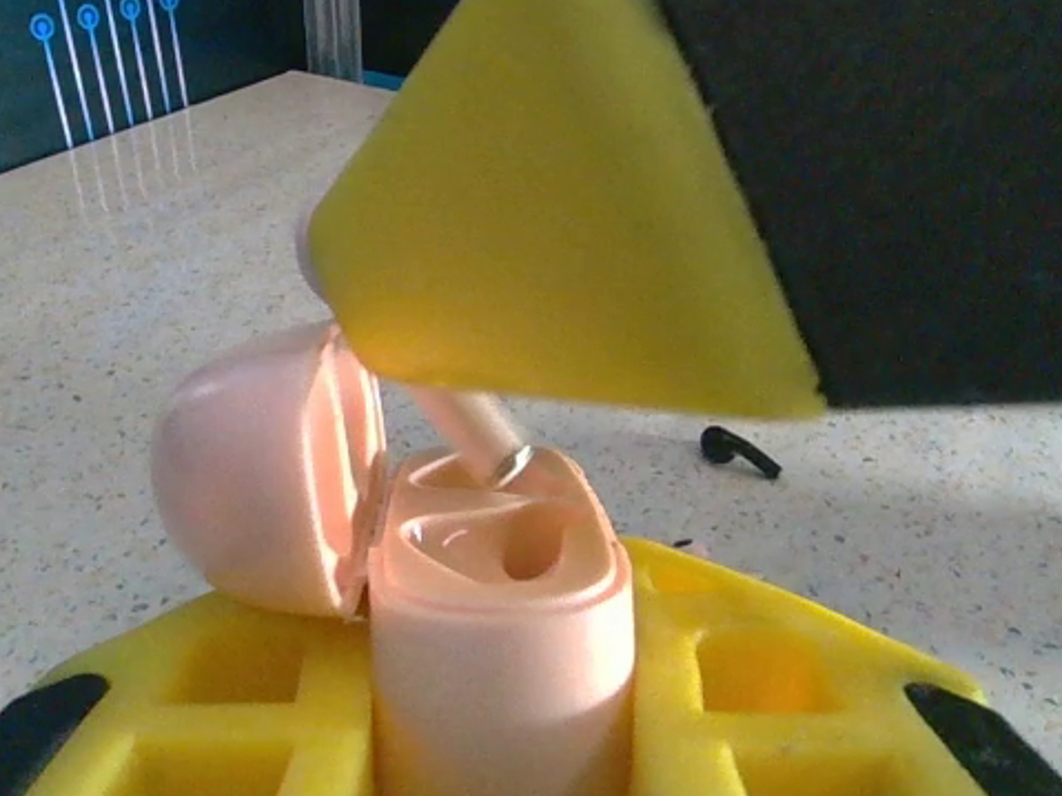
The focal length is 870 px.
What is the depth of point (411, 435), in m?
0.35
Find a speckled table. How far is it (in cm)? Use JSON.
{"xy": [5, 384], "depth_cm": 37.4}
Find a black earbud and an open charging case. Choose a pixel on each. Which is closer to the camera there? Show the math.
Black earbud: pixel (739, 451), depth ≈ 33.6 cm
Open charging case: pixel (502, 630), depth ≈ 5.6 cm
Compare the depths: 5.6 < 33.6
Closer to the camera: open charging case
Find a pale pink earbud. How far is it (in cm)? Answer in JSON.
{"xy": [473, 422], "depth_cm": 7.4}
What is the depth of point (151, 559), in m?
0.29
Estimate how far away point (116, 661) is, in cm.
6.3
